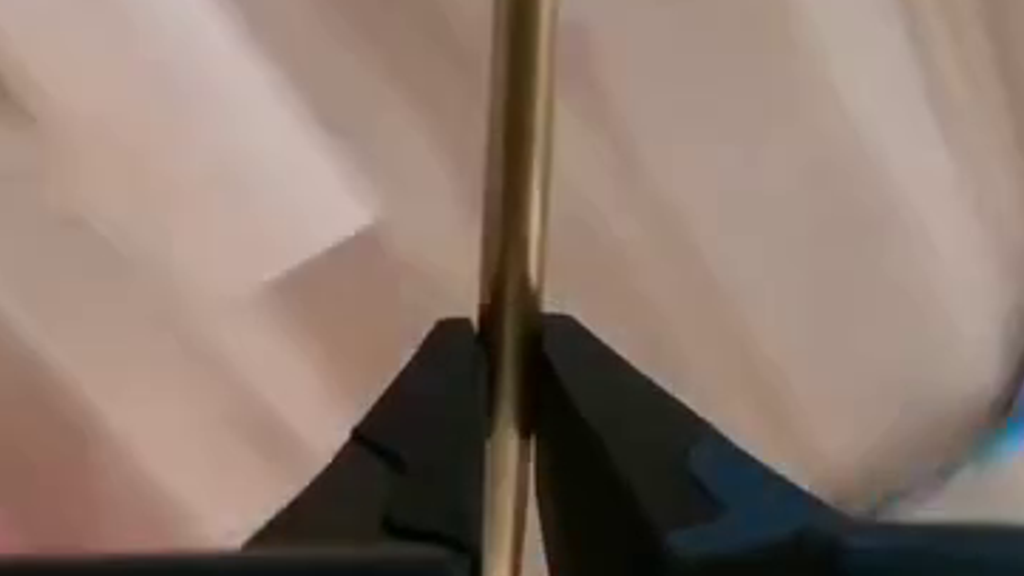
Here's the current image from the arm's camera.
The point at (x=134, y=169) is 0.0 centimeters above the table.
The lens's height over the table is 17.0 centimeters.
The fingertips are 7.7 centimeters off the table.
